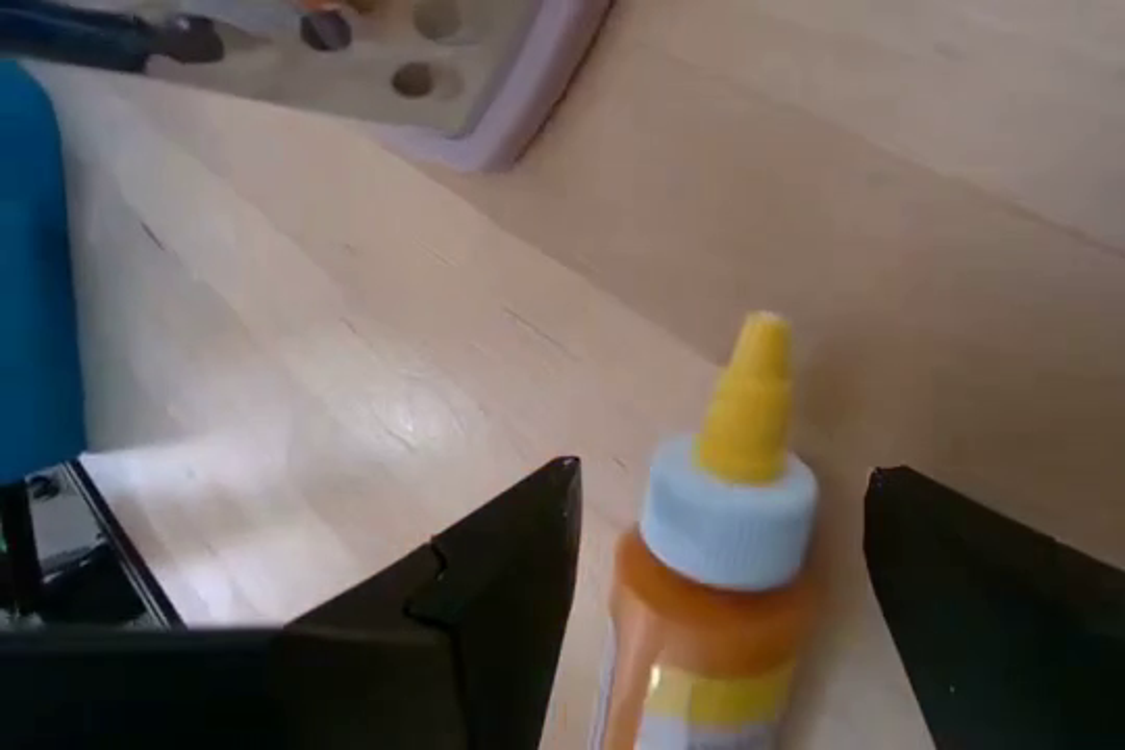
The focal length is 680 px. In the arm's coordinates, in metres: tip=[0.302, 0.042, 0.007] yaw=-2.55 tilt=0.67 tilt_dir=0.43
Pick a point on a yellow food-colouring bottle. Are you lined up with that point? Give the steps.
Yellow food-colouring bottle: pixel (711, 590)
Where the gripper would land if it went straight down: (729, 484)
Gap right in the picture ≈ 0.002 m
Gap up in the picture ≈ -0.016 m
Picture right, in the arm's axes = (cos(yaw), sin(yaw)) = (cos(-2.55), sin(-2.55)) = (-0.830, -0.558)
Picture up, in the arm's axes = (-sin(yaw), cos(yaw)) = (0.558, -0.830)
Move = gap right × picture right + gap up × picture up = 0.002 × (-0.830, -0.558) + (-0.016) × (0.558, -0.830) = (-0.011, 0.012) m
New position = tip + move = (0.302, 0.042) + (-0.011, 0.012) = (0.291, 0.054) m
Length of the move = √((-0.011)² + 0.012²) = 0.016 m
Lined up (within 0.02 m)? 0.016 < 0.02, so yes
